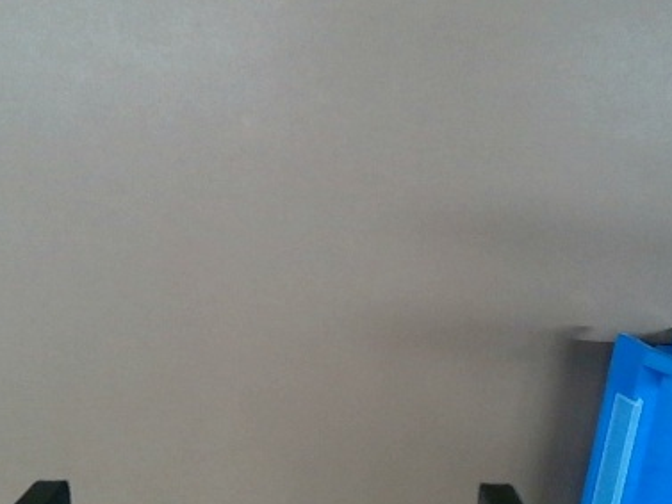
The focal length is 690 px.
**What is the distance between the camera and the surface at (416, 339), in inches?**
24.2

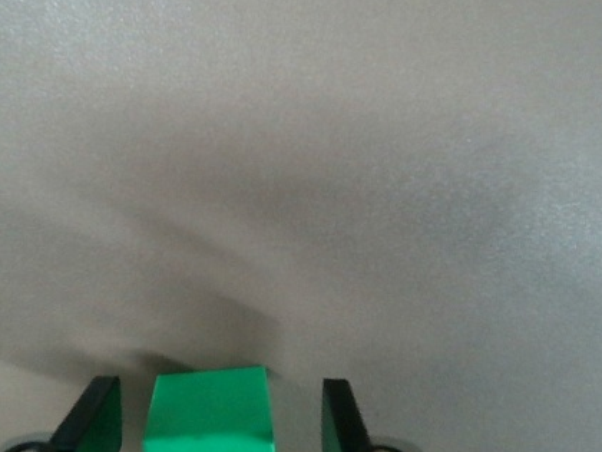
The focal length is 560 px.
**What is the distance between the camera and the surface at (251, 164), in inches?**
5.4

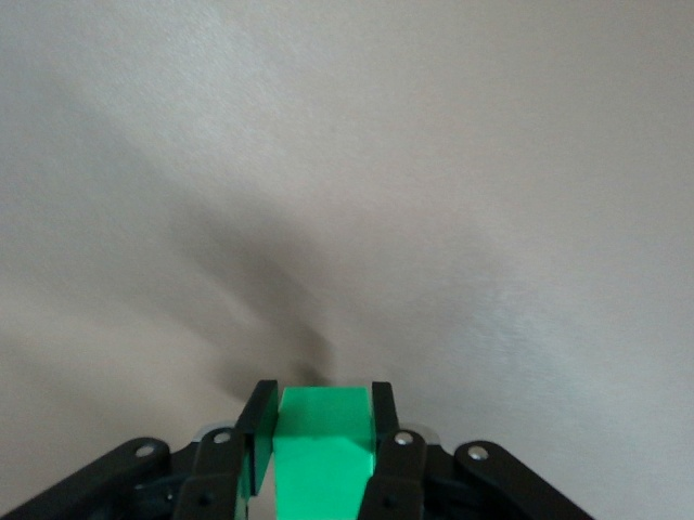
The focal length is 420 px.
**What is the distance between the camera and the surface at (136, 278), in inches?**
6.4

